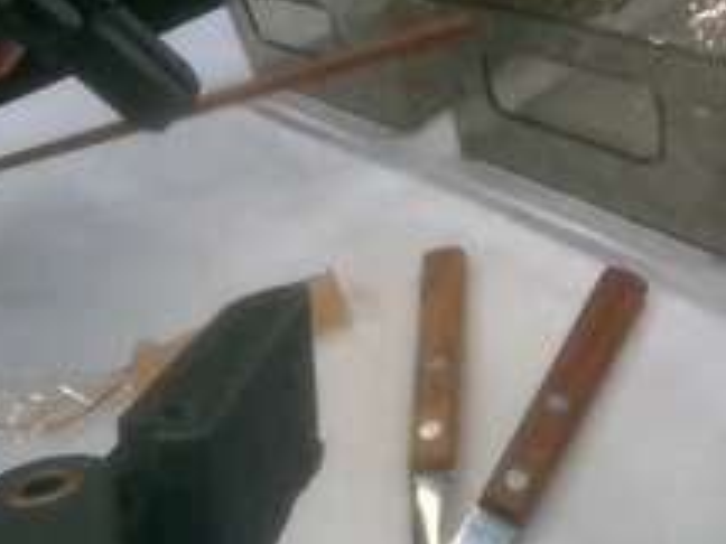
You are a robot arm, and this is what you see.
Is the point at column 579, row 538 less than 400 mm away from where the picture was taken? (Y/N)
Y
Of the point at column 324, row 320 and the point at column 85, row 159, which lies nearer to the camera?
the point at column 324, row 320
Please compute the straight-line distance between the point at column 324, row 320 and the point at column 724, row 515.
about 152 mm
How far into the scene is the point at column 105, row 350, counting from the camera?
about 298 mm
What is the depth value of the point at column 724, row 491?
about 180 mm
From the camera, how far is the point at column 196, row 206?
about 365 mm
